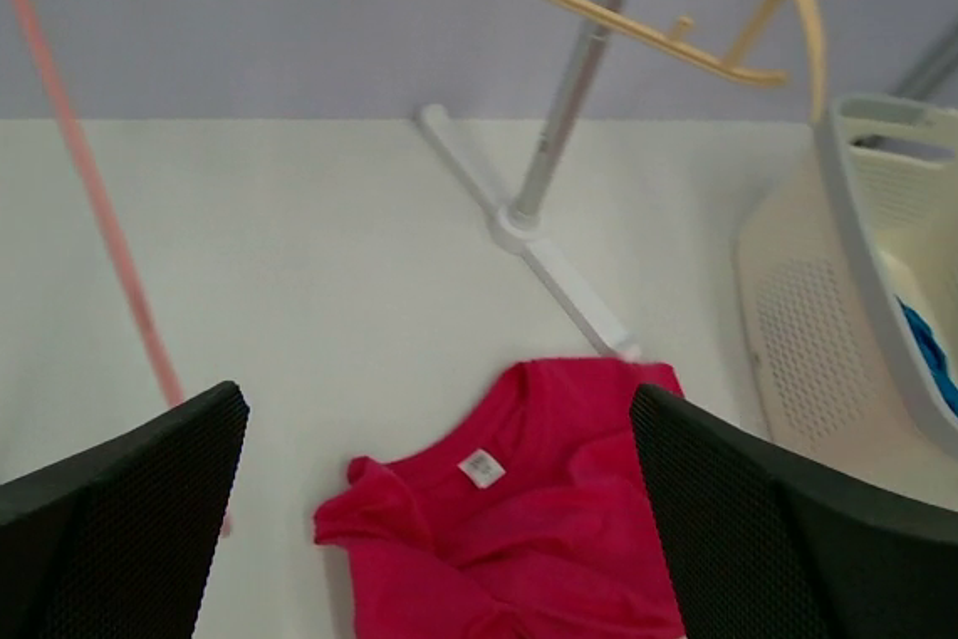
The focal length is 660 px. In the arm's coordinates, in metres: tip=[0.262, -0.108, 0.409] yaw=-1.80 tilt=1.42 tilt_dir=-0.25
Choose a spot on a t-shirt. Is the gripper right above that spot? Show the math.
T-shirt: pixel (509, 574)
Where the gripper would land: (345, 619)
Error right in the image: about 0.113 m
Error up in the image: about 0.028 m
Image right, in the arm's axes = (cos(yaw), sin(yaw)) = (cos(-1.80), sin(-1.80)) = (-0.227, -0.974)
Image up, in the arm's axes = (-sin(yaw), cos(yaw)) = (0.974, -0.227)
Move = error right * image right + error up * image up = 0.113 * (-0.227, -0.974) + 0.028 * (0.974, -0.227) = (0.002, -0.116) m
Goal = tip + move = (0.262, -0.108) + (0.002, -0.116) = (0.264, -0.224) m
Distance to move = sqrt(0.002^2 + (-0.116)^2) = 0.116 m
Lined up (within 0.02 m)? 0.116 >= 0.02, so no
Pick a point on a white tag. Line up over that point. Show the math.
White tag: pixel (480, 465)
Where the gripper would land: (345, 619)
Error right in the image: about 0.102 m
Error up in the image: about 0.123 m
Image right, in the arm's axes = (cos(yaw), sin(yaw)) = (cos(-1.80), sin(-1.80)) = (-0.227, -0.974)
Image up, in the arm's axes = (-sin(yaw), cos(yaw)) = (0.974, -0.227)
Move = error right * image right + error up * image up = 0.102 * (-0.227, -0.974) + 0.123 * (0.974, -0.227) = (0.097, -0.127) m
Goal = tip + move = (0.262, -0.108) + (0.097, -0.127) = (0.359, -0.235) m
Distance to move = sqrt(0.097^2 + (-0.127)^2) = 0.160 m
Lined up before moving (within 0.02 m)? 0.160 >= 0.02, so no
